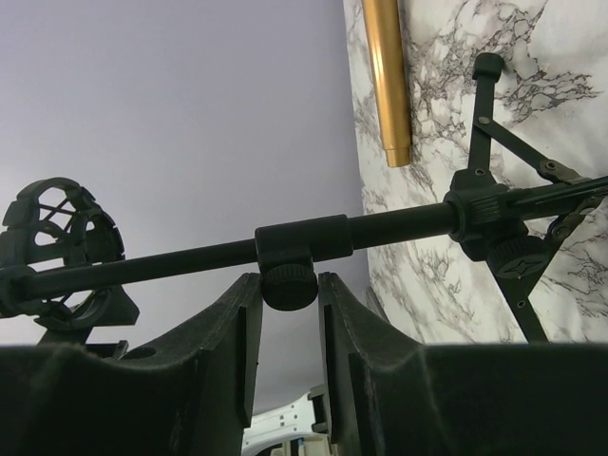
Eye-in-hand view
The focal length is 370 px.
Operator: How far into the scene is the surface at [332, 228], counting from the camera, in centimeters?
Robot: It's roughly 15.7 cm from the lens.
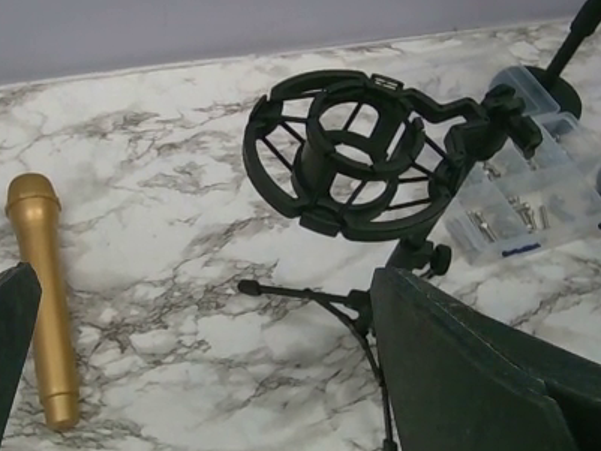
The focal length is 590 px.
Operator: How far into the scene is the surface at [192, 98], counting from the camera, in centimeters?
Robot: It's roughly 66.7 cm from the lens.
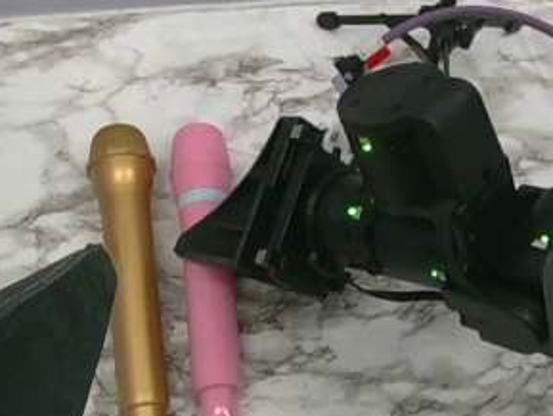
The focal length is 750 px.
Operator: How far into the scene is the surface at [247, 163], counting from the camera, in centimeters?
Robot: It's roughly 60.7 cm from the lens.
